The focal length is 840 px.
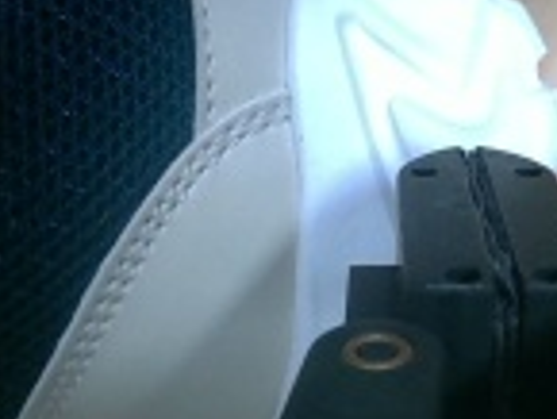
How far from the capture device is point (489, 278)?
8.5 cm

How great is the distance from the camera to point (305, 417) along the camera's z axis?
0.070m

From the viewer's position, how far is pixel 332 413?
7.0 cm

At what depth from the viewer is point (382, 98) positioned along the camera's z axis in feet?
0.429

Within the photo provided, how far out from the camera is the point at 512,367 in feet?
0.277

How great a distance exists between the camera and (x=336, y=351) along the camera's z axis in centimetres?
7.9

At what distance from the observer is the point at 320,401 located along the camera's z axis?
0.071 m

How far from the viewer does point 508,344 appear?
8.5 centimetres
